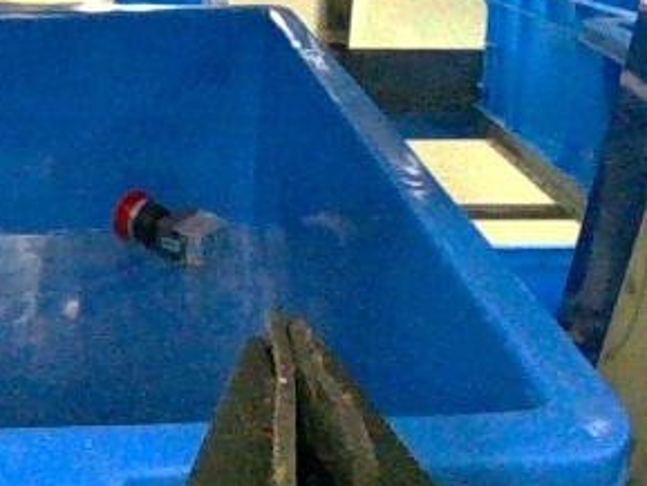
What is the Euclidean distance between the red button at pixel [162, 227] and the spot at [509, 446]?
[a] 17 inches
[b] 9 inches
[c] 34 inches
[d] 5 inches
[a]

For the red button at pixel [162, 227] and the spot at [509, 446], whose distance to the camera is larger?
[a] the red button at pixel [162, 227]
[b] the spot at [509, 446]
[a]

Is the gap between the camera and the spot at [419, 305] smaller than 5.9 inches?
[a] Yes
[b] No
[b]

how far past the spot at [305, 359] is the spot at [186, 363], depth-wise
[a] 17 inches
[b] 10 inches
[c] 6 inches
[a]

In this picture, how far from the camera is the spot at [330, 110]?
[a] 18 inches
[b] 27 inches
[a]

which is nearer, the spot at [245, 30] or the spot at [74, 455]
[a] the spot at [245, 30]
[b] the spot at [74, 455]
[b]

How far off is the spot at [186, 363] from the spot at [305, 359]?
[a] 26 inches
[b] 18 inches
[b]

